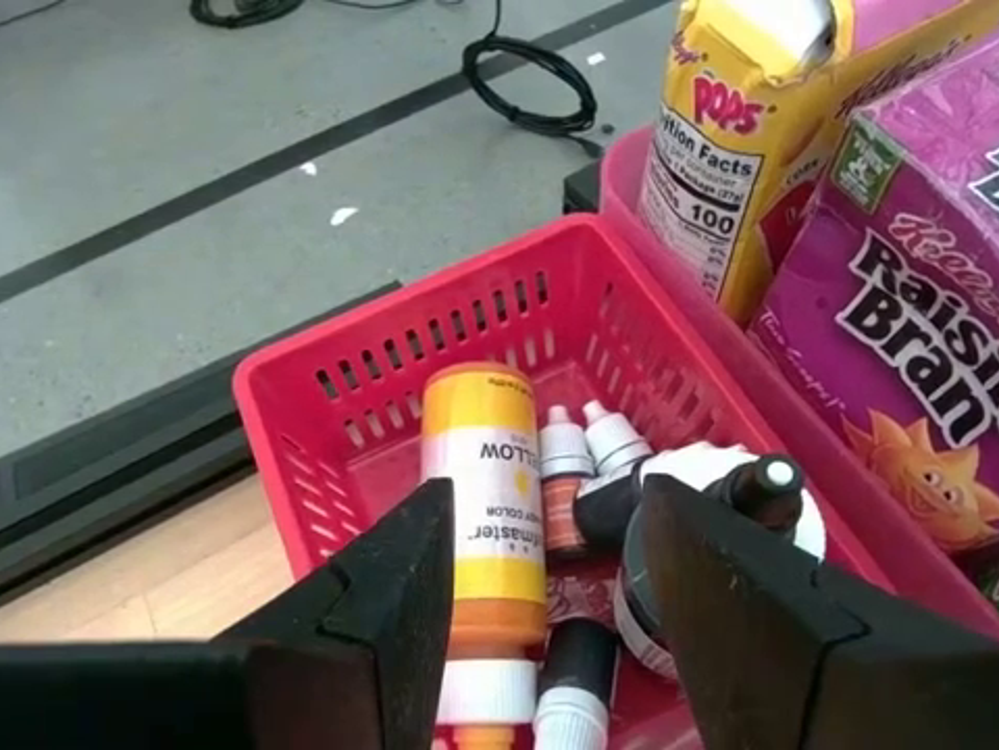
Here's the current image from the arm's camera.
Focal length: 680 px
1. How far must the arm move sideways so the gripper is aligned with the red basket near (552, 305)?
right: 0.011 metres
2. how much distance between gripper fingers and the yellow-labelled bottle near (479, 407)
0.079 metres
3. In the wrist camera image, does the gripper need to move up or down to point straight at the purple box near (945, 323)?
up
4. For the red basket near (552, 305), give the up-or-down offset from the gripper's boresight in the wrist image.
up: 0.007 metres
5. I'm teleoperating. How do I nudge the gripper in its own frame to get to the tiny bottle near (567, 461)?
right: 0.014 metres, down: 0.033 metres and forward: 0.079 metres
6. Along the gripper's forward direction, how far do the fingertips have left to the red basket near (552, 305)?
0.106 metres
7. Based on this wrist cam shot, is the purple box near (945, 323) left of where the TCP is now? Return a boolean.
false
